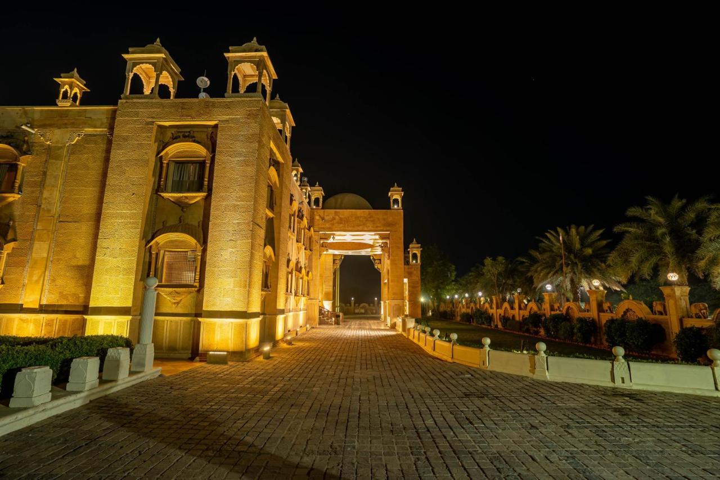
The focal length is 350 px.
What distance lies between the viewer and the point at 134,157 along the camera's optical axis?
1379cm

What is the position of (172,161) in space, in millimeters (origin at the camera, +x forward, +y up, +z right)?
(14250, 3217, -7663)

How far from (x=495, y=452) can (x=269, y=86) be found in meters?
16.1

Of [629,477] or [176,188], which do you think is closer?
[629,477]

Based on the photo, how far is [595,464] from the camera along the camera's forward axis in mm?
4684

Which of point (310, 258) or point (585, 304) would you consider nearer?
point (585, 304)

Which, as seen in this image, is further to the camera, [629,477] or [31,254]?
[31,254]

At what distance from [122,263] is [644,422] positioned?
15.7m

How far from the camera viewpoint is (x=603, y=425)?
628 cm

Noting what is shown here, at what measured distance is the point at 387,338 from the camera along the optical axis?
71.8 feet

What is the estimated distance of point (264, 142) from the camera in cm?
1450

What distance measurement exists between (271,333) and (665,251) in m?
21.3

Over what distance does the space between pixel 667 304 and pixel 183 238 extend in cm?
2146

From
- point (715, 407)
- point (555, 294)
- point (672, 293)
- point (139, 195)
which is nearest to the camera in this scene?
point (715, 407)

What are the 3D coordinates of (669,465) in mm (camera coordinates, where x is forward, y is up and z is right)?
(4695, -3036, 4160)

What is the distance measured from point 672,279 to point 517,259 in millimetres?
20782

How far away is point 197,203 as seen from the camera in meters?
13.9

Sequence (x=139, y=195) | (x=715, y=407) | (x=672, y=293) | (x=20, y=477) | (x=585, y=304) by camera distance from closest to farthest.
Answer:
(x=20, y=477)
(x=715, y=407)
(x=139, y=195)
(x=672, y=293)
(x=585, y=304)

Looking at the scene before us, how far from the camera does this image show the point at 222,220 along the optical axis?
13.1 metres

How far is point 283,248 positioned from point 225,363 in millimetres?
7575

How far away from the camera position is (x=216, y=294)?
12648 mm

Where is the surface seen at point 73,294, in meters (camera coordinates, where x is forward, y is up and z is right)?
(13.45, -2.08, -11.02)

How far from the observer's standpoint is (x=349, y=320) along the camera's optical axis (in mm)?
44531
